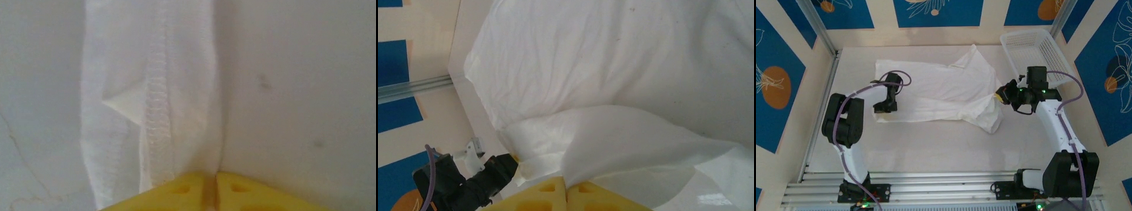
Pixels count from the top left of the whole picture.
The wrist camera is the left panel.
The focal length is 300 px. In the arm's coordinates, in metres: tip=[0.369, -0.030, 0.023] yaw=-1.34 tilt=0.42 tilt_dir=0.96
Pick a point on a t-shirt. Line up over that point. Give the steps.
T-shirt: at (151, 44)
Going straight down, the gripper lands at: (214, 182)
Offset right in the picture ≈ -0.019 m
Offset up in the picture ≈ 0.045 m
Picture right, in the arm's axes = (cos(yaw), sin(yaw)) = (cos(-1.34), sin(-1.34)) = (0.229, -0.973)
Picture up, in the arm's axes = (-sin(yaw), cos(yaw)) = (0.973, 0.229)
Move = offset right × picture right + offset up × picture up = -0.019 × (0.229, -0.973) + 0.045 × (0.973, 0.229) = (0.039, 0.029) m
Goal = tip + move = (0.369, -0.030) + (0.039, 0.029) = (0.408, -0.001) m
Length of the move = √(0.039² + 0.029²) = 0.049 m
Lined up to begin with (within 0.02 m)? 0.049 ≥ 0.02, so no
